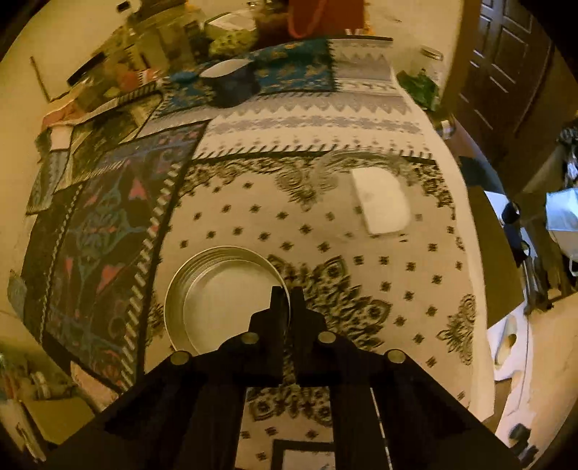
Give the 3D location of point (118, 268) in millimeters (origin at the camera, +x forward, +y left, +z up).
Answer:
(144, 133, -24)

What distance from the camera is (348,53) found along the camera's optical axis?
0.189m

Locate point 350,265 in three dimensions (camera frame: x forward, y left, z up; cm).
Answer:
(12.2, -3.9, -1.5)

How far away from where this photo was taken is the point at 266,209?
0.475ft

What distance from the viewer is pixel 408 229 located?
12.6 cm

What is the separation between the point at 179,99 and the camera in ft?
0.805

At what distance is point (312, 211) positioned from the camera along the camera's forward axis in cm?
14.0

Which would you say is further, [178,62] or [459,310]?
[178,62]

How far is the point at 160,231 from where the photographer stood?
0.151m

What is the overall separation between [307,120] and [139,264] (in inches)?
7.36

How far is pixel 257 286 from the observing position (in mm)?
125

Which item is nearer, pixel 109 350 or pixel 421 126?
pixel 109 350

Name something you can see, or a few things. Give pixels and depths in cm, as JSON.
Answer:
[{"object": "shallow round metal tin", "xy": [224, 293], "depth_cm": 12.7}, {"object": "dark cup", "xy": [231, 81], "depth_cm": 18.6}]

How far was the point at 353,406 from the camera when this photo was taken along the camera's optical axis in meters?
0.046

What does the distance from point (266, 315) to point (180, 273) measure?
6.7cm

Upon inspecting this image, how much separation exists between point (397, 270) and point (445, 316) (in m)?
0.043

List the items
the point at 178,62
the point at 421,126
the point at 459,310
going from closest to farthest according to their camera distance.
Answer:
the point at 459,310 < the point at 421,126 < the point at 178,62

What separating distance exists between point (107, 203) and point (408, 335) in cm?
28.1
